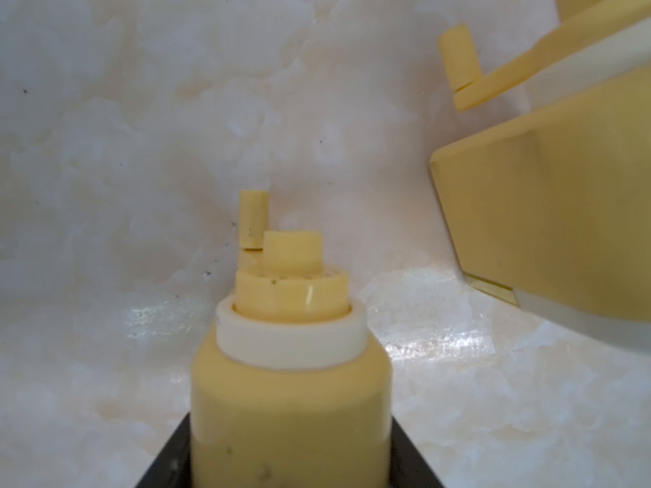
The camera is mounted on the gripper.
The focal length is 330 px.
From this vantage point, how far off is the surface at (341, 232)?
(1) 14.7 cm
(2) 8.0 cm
1
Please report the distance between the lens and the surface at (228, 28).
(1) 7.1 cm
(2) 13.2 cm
2
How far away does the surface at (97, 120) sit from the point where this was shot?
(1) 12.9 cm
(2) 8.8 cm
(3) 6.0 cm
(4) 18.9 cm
1
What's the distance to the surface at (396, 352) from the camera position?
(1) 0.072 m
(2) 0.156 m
2
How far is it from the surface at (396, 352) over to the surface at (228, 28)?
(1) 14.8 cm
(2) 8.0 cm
1
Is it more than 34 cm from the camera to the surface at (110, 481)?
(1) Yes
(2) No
2
